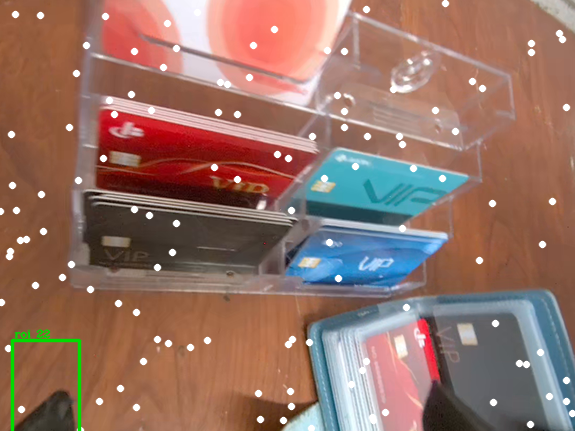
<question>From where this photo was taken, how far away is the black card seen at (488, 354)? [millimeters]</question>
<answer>209</answer>
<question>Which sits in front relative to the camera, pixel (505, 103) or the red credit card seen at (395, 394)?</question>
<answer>red credit card seen at (395, 394)</answer>
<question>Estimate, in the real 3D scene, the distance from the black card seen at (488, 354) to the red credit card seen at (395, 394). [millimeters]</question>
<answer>54</answer>
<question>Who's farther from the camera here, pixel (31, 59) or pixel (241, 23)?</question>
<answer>pixel (31, 59)</answer>
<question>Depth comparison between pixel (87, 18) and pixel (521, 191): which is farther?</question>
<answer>pixel (521, 191)</answer>
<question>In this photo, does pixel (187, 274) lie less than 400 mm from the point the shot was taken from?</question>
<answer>yes</answer>
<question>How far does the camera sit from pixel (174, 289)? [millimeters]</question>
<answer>185</answer>
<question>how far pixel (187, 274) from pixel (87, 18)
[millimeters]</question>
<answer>150</answer>
